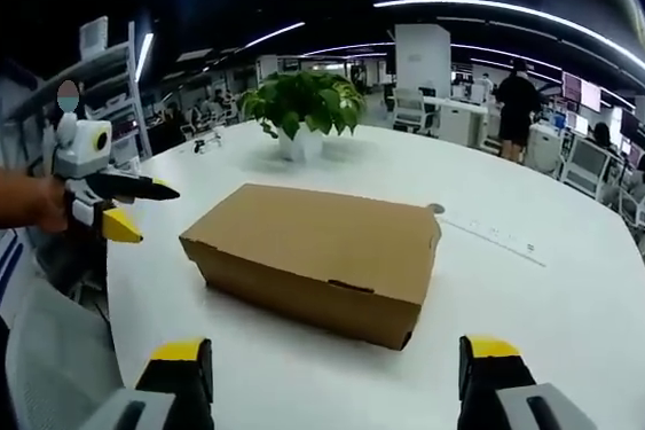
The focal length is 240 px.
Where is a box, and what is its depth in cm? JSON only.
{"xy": [338, 263], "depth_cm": 21.8}
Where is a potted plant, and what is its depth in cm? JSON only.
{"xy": [298, 107], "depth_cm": 57.9}
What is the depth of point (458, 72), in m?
4.346
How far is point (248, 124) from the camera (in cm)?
154.3
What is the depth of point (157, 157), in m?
1.167
